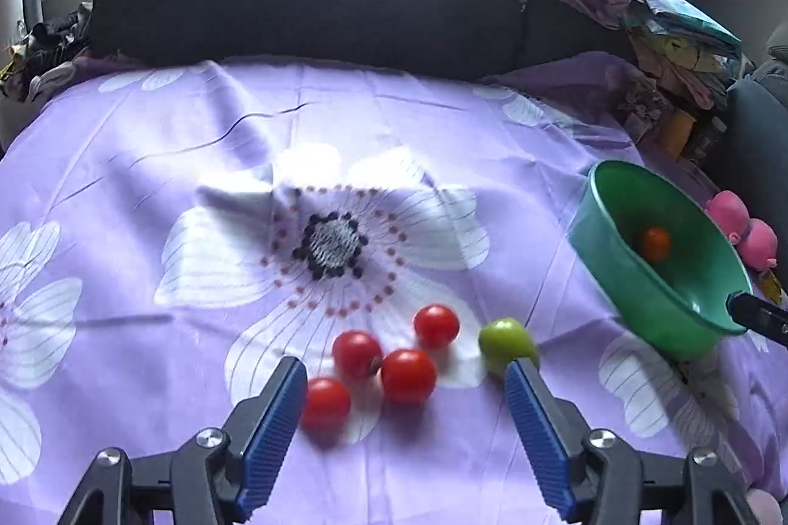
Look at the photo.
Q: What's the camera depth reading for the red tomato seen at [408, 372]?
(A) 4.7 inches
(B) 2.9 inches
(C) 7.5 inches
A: C
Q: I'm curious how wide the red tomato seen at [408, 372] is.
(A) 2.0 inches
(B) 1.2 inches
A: B
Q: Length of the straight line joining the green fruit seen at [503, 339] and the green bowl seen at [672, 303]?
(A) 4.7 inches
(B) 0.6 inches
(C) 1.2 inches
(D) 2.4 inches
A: A
